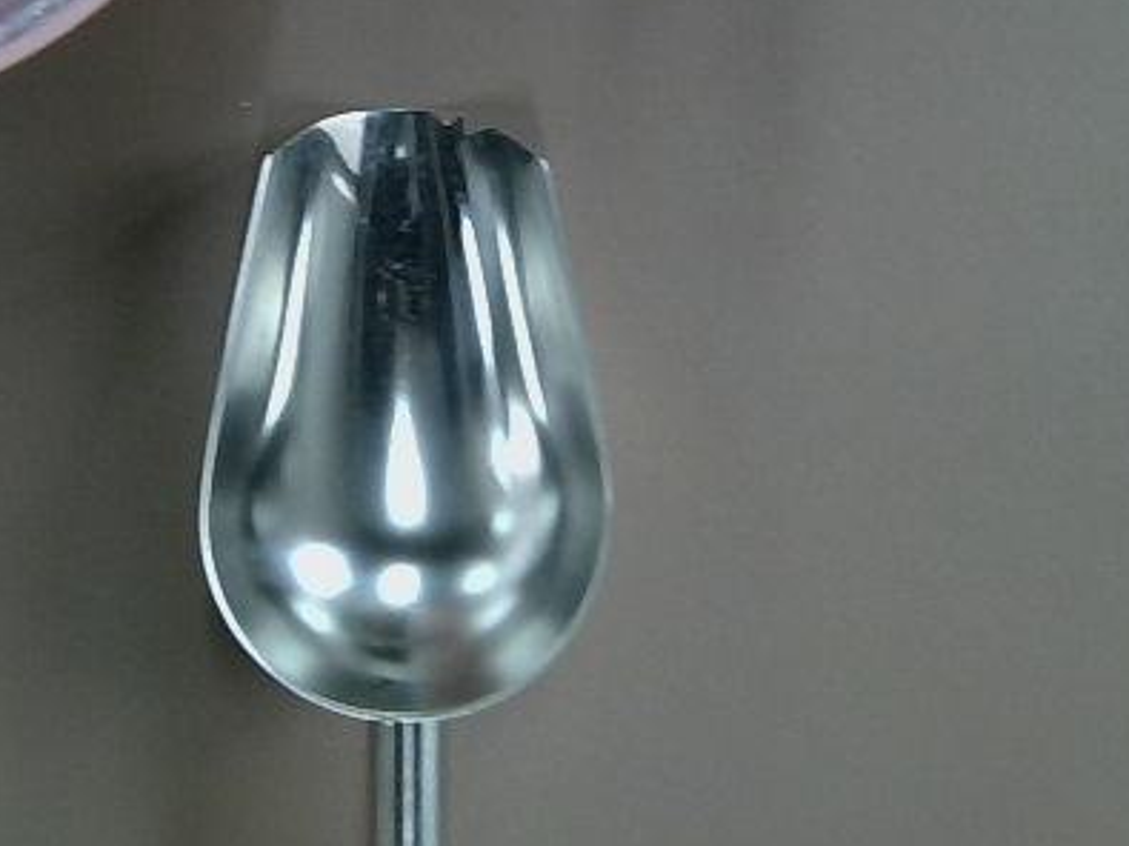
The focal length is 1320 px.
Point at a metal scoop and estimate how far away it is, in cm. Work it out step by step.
Position in the image: (404, 504)
Endpoints: (200, 521), (596, 578)
Span in the image = √((596 − 200)² + (578 − 521)²) = 400 px
True span ≈ 9.8 cm
Distance from the camera = focal length × true span / span in the image = 1320 × 9.8 / 400 = 32.3 cm
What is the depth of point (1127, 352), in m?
0.347
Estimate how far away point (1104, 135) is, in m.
0.338
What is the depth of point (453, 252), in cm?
31.9
